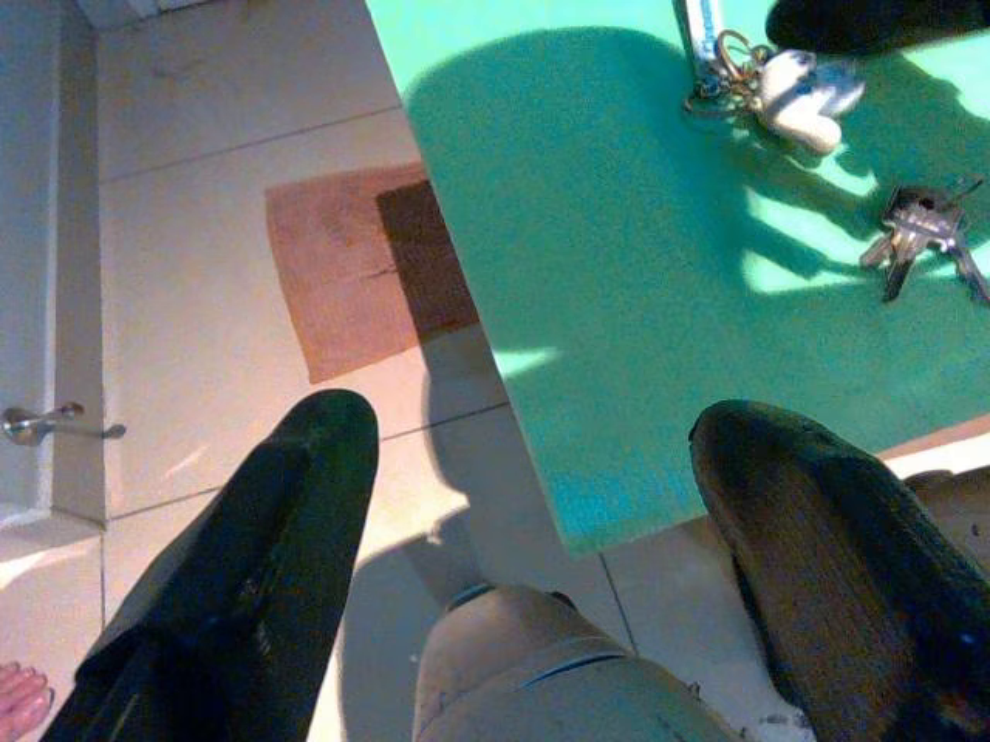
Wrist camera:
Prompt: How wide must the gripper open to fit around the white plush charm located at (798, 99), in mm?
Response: About 36 millimeters, judging by the image.

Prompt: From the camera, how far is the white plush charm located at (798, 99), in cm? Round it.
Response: The white plush charm located at (798, 99) sits about 24 centimeters away.

